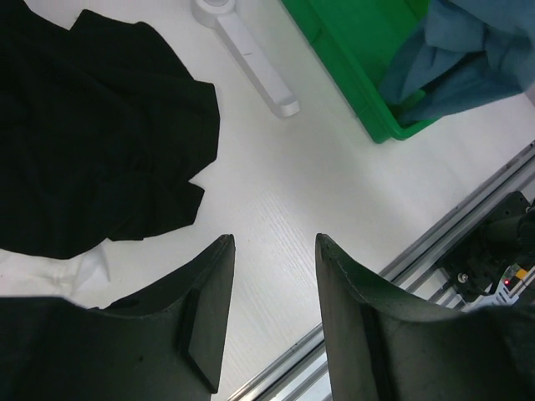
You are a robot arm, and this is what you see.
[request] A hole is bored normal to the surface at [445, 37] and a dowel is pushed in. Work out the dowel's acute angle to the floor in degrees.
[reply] 10
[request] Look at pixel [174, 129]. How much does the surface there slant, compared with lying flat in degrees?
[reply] 6
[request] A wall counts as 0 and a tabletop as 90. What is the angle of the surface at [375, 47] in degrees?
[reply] 90
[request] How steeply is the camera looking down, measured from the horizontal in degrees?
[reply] 70
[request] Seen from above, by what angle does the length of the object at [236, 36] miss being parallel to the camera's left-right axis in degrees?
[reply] 55
